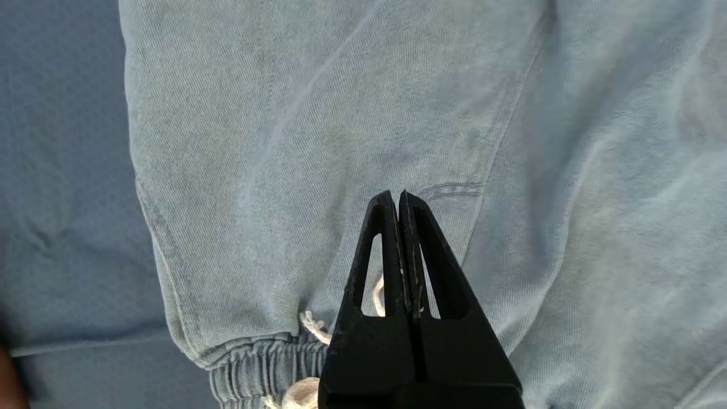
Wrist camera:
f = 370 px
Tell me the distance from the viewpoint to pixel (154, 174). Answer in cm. I'd estimate 22.9 centimetres.
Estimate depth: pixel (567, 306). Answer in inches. Roughly 7.5 inches from the viewpoint.
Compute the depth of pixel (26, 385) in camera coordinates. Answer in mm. 264 millimetres, roughly.
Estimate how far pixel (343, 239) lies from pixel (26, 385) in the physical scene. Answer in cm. My estimate is 26.4 centimetres.
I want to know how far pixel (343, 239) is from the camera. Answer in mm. Maybe 215 millimetres.
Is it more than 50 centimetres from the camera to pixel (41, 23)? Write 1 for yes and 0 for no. 0
